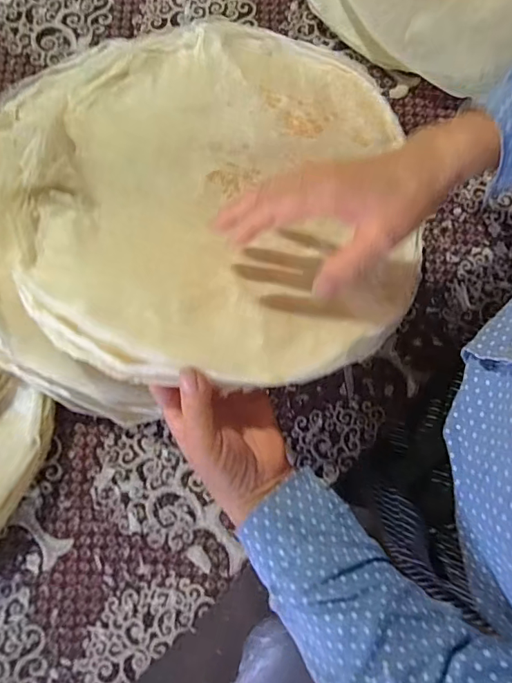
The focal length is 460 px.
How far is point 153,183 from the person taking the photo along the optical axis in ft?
1.344

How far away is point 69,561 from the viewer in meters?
0.403

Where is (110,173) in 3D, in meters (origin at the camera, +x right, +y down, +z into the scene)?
(-0.133, -0.156, 0.408)

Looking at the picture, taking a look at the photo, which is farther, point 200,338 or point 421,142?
point 200,338

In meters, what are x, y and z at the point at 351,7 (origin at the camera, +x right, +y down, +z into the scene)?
(0.093, -0.328, 0.413)

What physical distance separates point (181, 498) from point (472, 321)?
0.304m

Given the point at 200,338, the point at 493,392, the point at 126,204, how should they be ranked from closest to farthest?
1. the point at 493,392
2. the point at 200,338
3. the point at 126,204

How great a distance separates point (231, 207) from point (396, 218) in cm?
12.1

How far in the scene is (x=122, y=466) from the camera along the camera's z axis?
40.9 centimetres

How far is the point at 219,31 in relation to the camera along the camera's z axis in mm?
407

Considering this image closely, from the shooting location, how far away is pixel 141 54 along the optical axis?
16.53 inches

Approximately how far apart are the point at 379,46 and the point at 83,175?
0.312 meters

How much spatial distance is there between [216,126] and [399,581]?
15.72 inches

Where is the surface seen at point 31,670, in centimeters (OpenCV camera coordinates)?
(-17.9, 25.9, 40.0)

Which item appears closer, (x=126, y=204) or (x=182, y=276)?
(x=182, y=276)

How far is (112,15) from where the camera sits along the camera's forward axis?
1.462 ft

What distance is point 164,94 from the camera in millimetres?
419

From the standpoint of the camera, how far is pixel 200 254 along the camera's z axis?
378mm

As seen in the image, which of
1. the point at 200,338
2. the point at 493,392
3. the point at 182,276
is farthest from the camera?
the point at 182,276

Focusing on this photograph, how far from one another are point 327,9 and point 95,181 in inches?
11.30

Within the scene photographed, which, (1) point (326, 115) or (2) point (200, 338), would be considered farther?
(1) point (326, 115)

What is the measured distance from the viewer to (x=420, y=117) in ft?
1.431

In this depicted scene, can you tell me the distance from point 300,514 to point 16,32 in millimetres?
528
